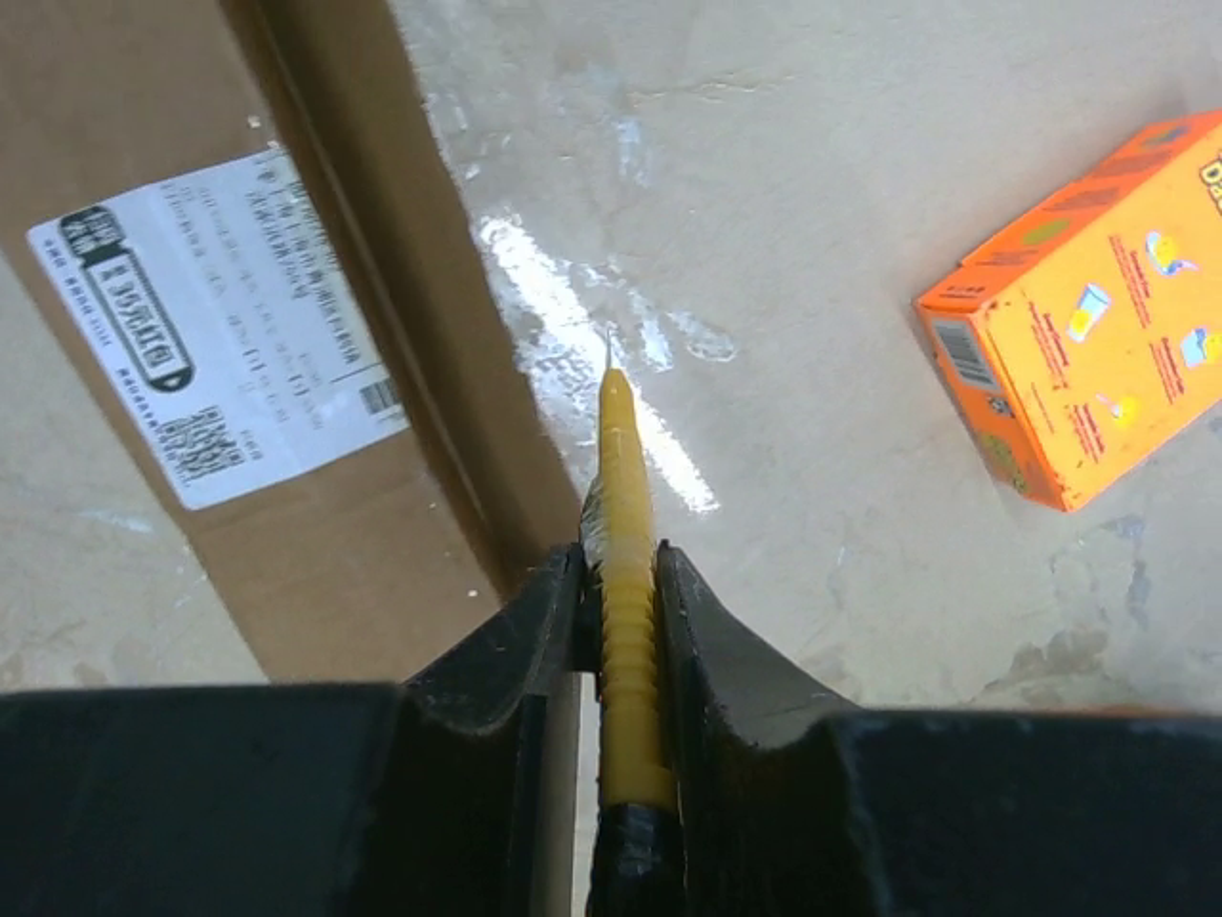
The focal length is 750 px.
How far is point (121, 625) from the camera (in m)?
0.273
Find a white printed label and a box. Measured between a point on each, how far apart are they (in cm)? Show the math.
White printed label: at (201, 285), depth ≈ 18.0 cm
Box: at (1075, 329), depth ≈ 28.5 cm
Difference in the image plane ≈ 27.5 cm
Depth difference = 28.5 - 18.0 = 10.5 cm
Total distance = √(difference in the image plane² + depth difference²) = √(27.5² + 10.5²) = 29.4 cm
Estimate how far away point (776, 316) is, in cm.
30.2
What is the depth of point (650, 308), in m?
0.289
